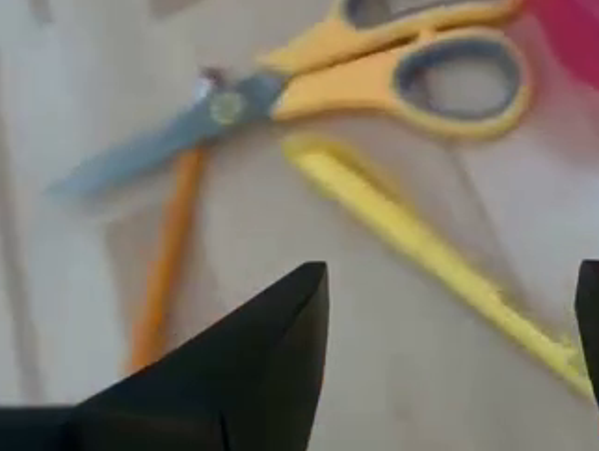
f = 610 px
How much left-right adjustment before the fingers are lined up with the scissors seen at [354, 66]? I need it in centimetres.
Left 2.2 centimetres.
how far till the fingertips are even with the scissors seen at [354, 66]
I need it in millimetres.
About 126 millimetres.
